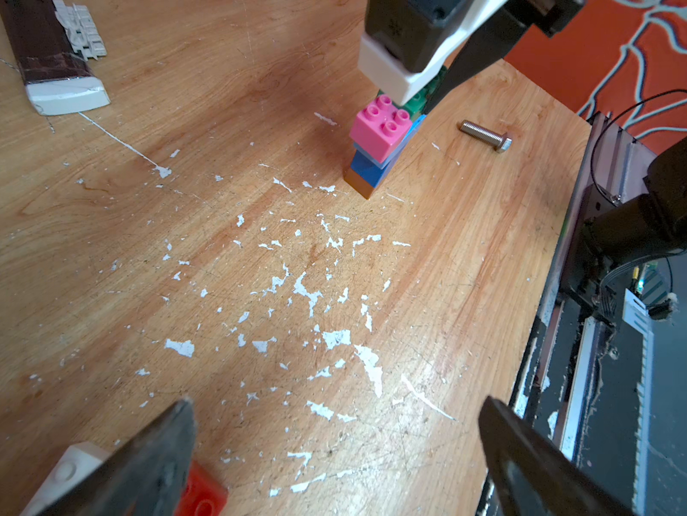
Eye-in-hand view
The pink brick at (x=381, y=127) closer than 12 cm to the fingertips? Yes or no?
no
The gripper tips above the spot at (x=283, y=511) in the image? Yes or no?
yes
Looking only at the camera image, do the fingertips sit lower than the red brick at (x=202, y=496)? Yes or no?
no
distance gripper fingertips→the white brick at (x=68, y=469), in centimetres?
15.3 cm
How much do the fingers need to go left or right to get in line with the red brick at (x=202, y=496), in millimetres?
70 mm to the left
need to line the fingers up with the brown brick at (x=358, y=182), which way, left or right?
right
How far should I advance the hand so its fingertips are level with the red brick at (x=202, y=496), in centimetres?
2.0 cm
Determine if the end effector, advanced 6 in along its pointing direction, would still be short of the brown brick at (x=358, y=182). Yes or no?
yes
